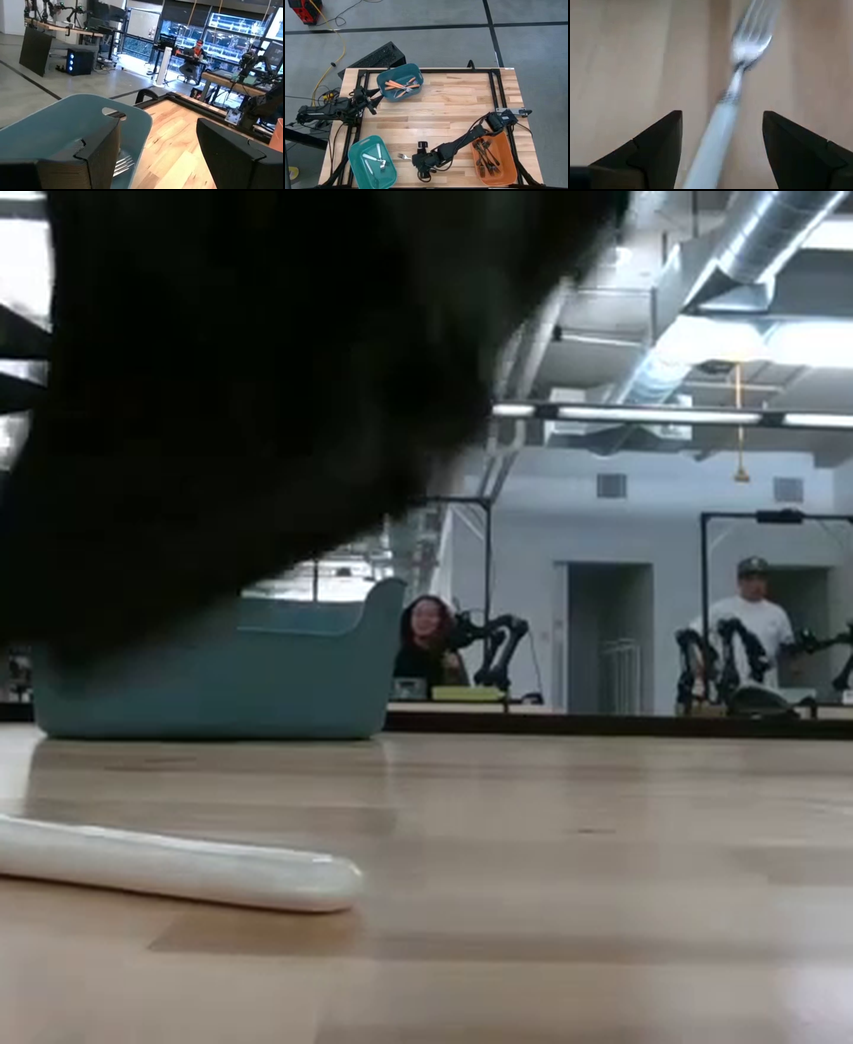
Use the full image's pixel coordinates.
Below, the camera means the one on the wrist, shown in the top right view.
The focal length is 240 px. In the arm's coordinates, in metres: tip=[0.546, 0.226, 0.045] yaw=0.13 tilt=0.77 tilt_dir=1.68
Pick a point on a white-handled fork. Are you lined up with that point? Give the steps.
White-handled fork: at (729, 106)
Going straight down, the gripper lands at: (718, 132)
Gap right in the picture ~ 0.007 m
Gap up in the picture ~ 0.015 m
Picture right, in the arm's axes = (cos(yaw), sin(yaw)) = (cos(0.13), sin(0.13)) = (0.992, 0.130)
Picture up, in the arm's axes = (-sin(yaw), cos(yaw)) = (-0.130, 0.992)
Move = gap right * picture right + gap up * picture up = 0.007 * (0.992, 0.130) + 0.015 * (-0.130, 0.992) = (0.005, 0.016) m
Goal = tip + move = (0.546, 0.226) + (0.005, 0.016) = (0.551, 0.242) m
Distance to move = sqrt(0.005**2 + 0.016**2) = 0.017 m
Lined up (within 0.02 m)? 0.017 < 0.02, so yes
